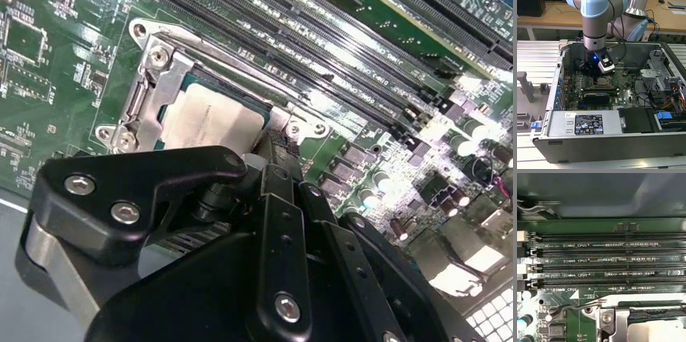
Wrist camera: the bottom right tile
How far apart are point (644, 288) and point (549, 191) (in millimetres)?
89

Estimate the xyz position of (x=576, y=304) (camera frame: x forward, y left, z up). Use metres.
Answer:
(0.164, 0.017, -0.033)

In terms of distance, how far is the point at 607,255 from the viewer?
0.165 metres

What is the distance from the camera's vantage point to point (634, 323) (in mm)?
159

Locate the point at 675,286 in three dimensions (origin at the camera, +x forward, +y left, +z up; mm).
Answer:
(166, -51, -20)

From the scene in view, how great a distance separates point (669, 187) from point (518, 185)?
0.070 meters

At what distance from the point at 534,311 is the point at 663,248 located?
0.099m

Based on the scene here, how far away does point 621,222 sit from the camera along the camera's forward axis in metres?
0.166

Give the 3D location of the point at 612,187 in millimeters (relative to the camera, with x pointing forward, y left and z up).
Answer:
(120, -6, 34)

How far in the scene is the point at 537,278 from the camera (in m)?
0.159

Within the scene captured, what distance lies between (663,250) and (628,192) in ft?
0.190

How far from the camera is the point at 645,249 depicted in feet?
0.544

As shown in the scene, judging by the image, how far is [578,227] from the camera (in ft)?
0.541

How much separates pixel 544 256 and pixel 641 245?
0.218ft

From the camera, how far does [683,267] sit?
167 millimetres

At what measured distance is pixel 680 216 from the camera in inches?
6.61

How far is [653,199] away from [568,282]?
7.7 cm

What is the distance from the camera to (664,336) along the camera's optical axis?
159 mm
